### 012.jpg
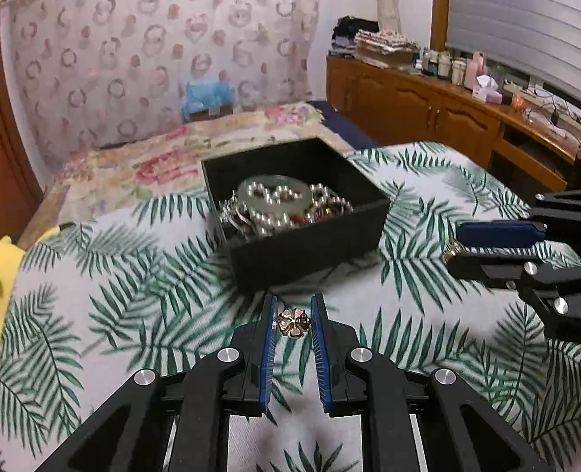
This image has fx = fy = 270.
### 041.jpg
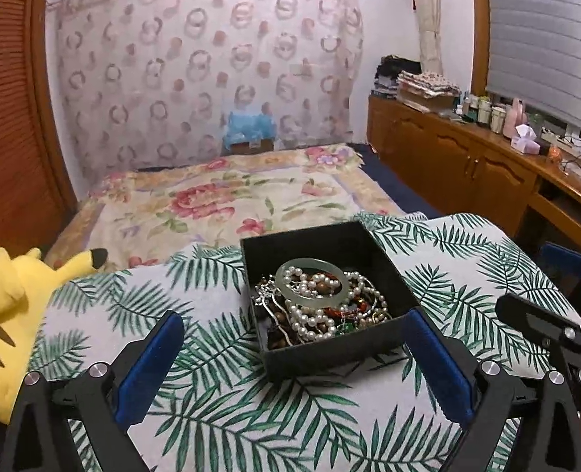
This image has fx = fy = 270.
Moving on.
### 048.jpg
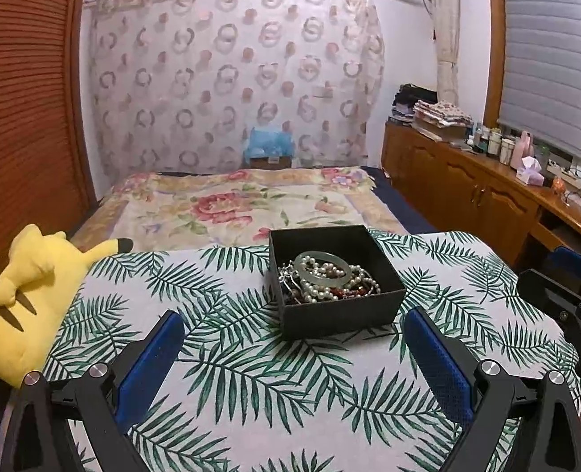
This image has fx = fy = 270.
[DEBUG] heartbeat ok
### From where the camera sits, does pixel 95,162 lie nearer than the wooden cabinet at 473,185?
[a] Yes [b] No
b

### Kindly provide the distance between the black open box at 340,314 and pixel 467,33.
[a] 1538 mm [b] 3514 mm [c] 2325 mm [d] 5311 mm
c

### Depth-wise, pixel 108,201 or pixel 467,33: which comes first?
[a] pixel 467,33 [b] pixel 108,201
b

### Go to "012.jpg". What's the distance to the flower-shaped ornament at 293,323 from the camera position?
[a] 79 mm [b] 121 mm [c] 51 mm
b

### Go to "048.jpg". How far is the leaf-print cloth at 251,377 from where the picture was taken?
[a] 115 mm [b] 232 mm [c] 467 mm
b

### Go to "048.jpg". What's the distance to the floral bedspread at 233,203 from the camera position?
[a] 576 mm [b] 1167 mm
b

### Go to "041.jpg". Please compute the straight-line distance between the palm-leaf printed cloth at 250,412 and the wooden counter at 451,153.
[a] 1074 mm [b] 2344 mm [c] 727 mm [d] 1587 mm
d

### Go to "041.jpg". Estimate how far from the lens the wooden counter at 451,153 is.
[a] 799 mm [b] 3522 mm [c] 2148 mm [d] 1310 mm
d

